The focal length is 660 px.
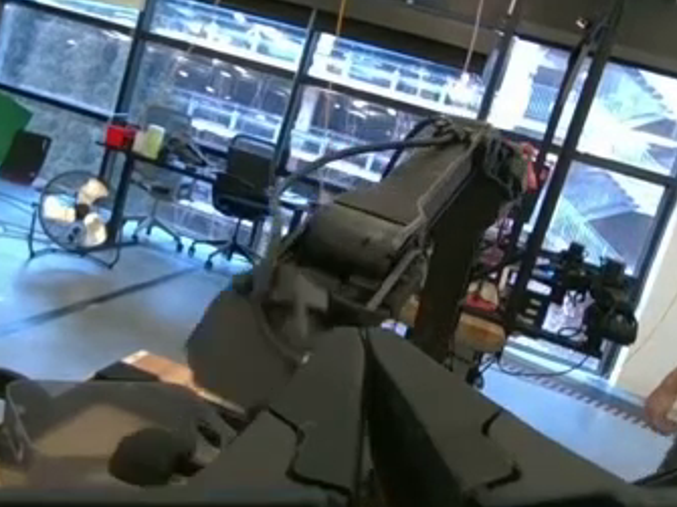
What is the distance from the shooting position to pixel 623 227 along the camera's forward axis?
4532 mm

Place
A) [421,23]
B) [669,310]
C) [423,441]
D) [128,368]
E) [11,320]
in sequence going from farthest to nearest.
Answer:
[421,23], [669,310], [11,320], [128,368], [423,441]

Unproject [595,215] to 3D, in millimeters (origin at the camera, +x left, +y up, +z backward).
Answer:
(-1757, 266, -4578)

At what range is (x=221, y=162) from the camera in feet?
14.53

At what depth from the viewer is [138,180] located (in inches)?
186.32

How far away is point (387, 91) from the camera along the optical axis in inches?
185.88

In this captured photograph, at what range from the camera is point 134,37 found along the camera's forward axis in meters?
4.96

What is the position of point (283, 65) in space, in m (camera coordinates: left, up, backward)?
(0.411, 1.398, -4.825)

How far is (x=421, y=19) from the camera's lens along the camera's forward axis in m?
4.64

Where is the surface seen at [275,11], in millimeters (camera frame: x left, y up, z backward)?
(470, 1803, -4804)

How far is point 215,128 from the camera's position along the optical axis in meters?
4.94

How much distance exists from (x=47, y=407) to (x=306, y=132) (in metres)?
4.36

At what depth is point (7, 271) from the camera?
3.61 meters

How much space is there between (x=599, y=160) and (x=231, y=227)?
264.2 centimetres

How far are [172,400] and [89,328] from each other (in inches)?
107.55

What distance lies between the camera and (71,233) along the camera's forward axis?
419.3 centimetres

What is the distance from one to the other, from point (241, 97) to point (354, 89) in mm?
861

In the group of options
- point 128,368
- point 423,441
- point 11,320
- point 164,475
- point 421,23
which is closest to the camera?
point 423,441

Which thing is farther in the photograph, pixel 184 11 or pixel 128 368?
pixel 184 11

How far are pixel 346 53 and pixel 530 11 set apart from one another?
1301 mm

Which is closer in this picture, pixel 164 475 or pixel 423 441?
pixel 423 441

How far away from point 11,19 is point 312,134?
2.66m

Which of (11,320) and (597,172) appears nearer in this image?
(11,320)
